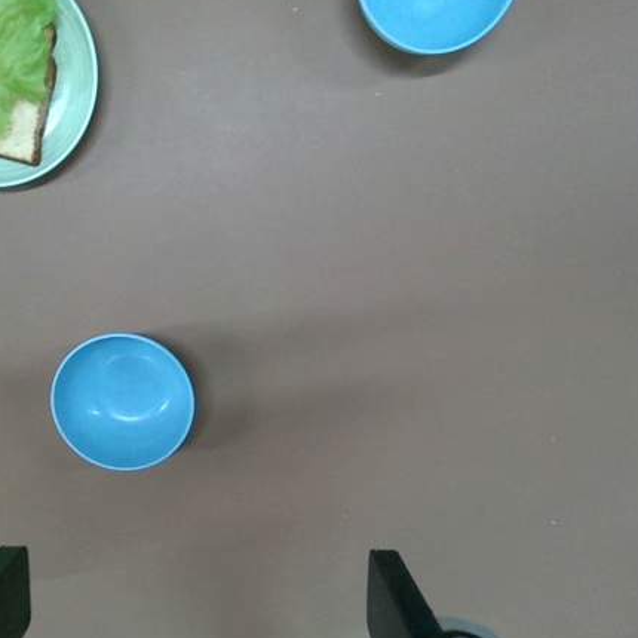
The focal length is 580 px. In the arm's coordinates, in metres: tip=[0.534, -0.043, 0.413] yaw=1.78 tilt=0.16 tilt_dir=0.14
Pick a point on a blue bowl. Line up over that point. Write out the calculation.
Blue bowl: pixel (122, 390)
Spot straight below the gripper: (231, 301)
Offset right in the picture: about -0.111 m
Offset up in the picture: about -0.087 m
Picture right, in the arm's axes = (cos(yaw), sin(yaw)) = (cos(1.78), sin(1.78)) = (-0.208, 0.978)
Picture up, in the arm's axes = (-sin(yaw), cos(yaw)) = (-0.978, -0.208)
Move = offset right * picture right + offset up * picture up = -0.111 * (-0.208, 0.978) + (-0.087) * (-0.978, -0.208) = (0.108, -0.090) m
New position = tip + move = (0.534, -0.043) + (0.108, -0.090) = (0.642, -0.133) m
Distance to move = sqrt(0.108^2 + (-0.090)^2) = 0.141 m
Lined up already (within 0.02 m)? 0.141 >= 0.02, so no
